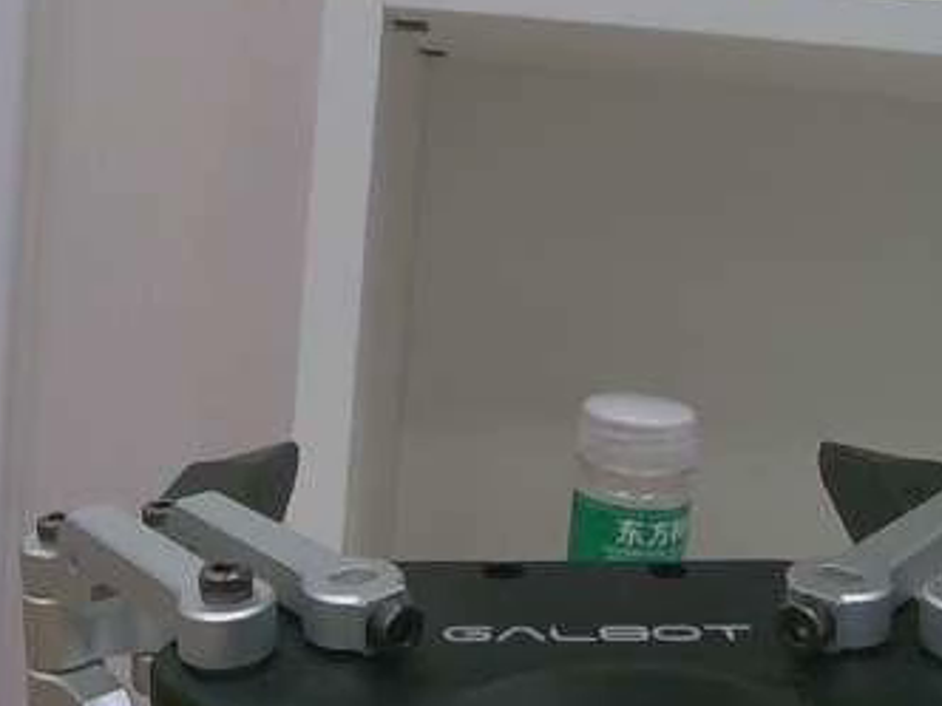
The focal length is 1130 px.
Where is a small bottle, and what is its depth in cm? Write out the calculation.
Pixel: (642, 440)
Edge pixels: (577, 474), (690, 485)
Size in pixels = sqrt((690 - 577)^2 + (485 - 474)^2) = 114 px
Real size ≈ 3.7 cm
Depth = focal length * real size / size in pixels = 1130 * 3.7 / 114 = 36.7 cm
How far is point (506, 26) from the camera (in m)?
0.377
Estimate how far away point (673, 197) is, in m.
0.579
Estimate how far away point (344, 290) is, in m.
0.341
